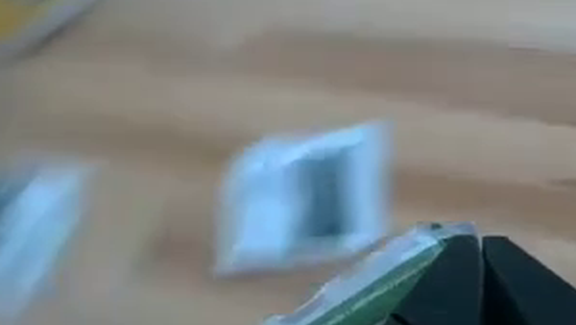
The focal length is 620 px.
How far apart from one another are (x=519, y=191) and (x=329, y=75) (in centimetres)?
9.5

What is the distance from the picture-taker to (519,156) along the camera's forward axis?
0.723 feet

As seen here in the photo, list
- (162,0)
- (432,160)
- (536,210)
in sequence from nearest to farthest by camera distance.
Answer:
(536,210)
(432,160)
(162,0)

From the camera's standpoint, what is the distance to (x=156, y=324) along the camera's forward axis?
24.2 centimetres

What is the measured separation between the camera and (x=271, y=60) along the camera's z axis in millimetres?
280

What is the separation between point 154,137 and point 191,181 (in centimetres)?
3.0

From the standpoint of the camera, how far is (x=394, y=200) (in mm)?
230

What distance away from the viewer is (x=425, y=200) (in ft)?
0.740

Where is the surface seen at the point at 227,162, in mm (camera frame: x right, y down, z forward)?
(-23, 0, 264)

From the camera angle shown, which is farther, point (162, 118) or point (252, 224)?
point (162, 118)

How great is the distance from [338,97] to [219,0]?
0.086 m

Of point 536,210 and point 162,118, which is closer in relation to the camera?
point 536,210

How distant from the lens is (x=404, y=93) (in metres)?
0.250

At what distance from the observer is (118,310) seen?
0.250m

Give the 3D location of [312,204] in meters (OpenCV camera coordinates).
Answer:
(0.010, 0.016, 0.241)

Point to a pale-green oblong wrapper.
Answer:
(315,324)

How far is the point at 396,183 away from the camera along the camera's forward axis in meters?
0.233

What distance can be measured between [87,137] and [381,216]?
0.139m
